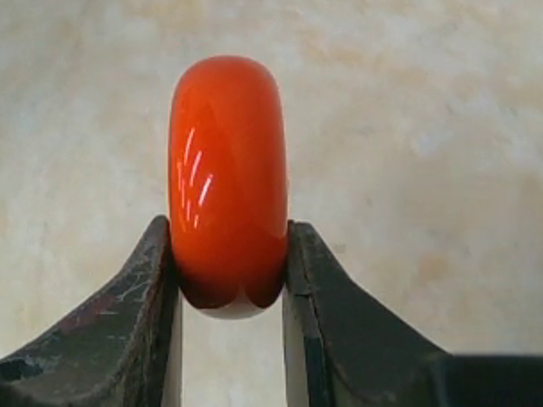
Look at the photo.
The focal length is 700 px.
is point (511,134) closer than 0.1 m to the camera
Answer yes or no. No.
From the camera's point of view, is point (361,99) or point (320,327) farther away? point (361,99)
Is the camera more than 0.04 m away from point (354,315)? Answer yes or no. Yes.
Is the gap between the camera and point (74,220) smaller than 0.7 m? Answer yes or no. Yes.
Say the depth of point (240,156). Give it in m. 0.115
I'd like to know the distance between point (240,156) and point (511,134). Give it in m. 0.191
